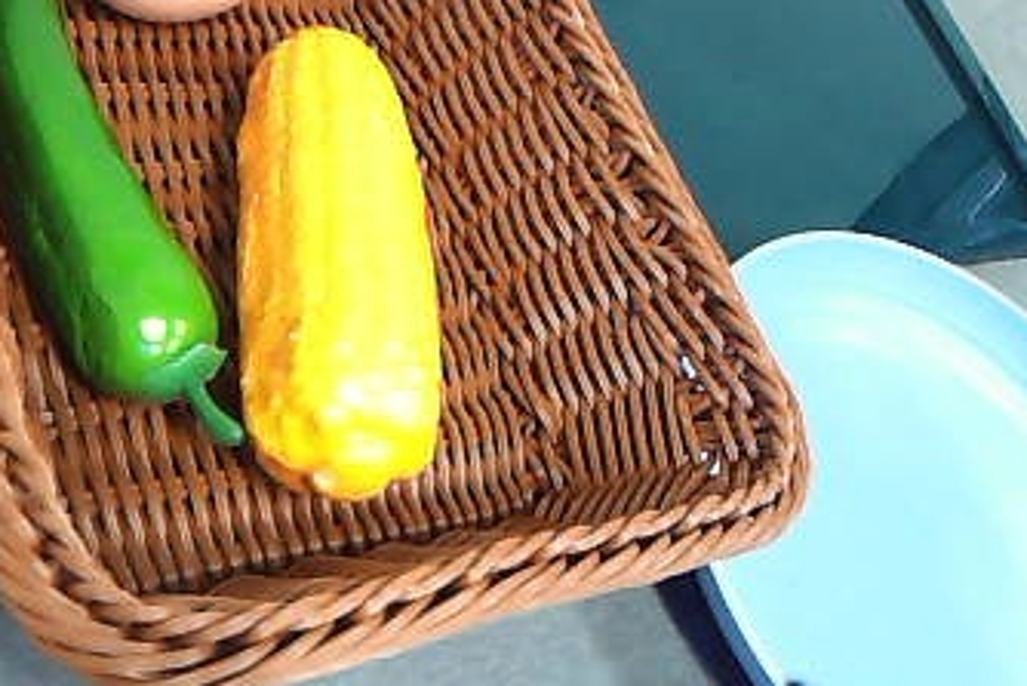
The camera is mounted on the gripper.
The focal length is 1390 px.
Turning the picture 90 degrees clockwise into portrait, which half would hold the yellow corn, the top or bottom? top
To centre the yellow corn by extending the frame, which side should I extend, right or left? left
